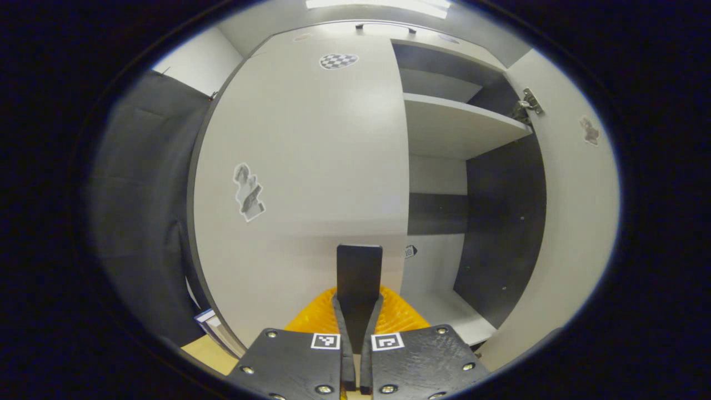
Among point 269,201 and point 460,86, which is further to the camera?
point 460,86

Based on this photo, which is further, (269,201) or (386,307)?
(269,201)

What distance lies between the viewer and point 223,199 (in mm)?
167

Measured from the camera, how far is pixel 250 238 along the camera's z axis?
0.163 metres

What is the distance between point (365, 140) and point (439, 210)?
352mm

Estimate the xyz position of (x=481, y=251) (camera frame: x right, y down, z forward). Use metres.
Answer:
(0.310, 0.135, 0.335)

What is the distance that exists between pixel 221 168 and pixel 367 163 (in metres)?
0.173

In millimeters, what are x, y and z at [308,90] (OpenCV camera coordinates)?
(-53, -147, 162)

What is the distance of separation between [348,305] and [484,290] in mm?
394

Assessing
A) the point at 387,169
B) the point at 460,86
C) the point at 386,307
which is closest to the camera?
the point at 386,307

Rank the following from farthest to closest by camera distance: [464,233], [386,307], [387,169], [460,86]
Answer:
[464,233] → [460,86] → [387,169] → [386,307]

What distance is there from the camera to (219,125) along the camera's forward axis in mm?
172

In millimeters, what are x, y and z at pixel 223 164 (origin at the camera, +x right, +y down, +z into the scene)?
(-158, -53, 168)

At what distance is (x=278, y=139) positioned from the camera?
163 millimetres

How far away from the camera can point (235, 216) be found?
165 mm

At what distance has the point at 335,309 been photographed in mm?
98

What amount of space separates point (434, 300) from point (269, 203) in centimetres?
50.2

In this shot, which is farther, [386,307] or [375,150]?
[375,150]

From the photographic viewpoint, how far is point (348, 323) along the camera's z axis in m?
0.105

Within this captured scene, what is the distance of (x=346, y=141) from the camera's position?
0.157m

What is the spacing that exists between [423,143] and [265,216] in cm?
33.7

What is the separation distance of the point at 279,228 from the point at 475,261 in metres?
0.454

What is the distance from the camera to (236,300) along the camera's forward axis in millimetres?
166
